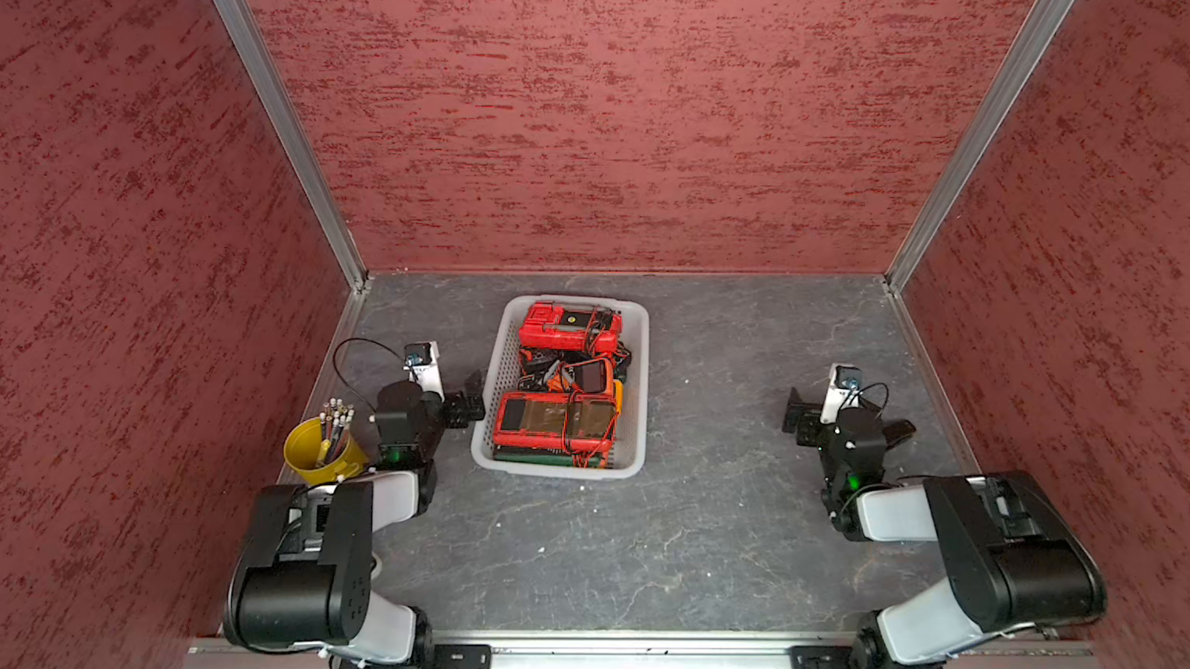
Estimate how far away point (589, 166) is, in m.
1.055
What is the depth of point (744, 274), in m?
1.255
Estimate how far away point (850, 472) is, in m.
0.734
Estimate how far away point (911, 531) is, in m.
0.604
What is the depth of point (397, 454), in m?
0.729
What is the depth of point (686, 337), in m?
1.132
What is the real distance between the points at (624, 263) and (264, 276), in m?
0.685
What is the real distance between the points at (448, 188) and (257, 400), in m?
0.500
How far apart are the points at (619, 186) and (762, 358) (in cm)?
43.4
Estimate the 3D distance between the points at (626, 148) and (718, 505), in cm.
64.1
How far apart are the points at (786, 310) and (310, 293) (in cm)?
94.8
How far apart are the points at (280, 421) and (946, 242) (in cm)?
129.4
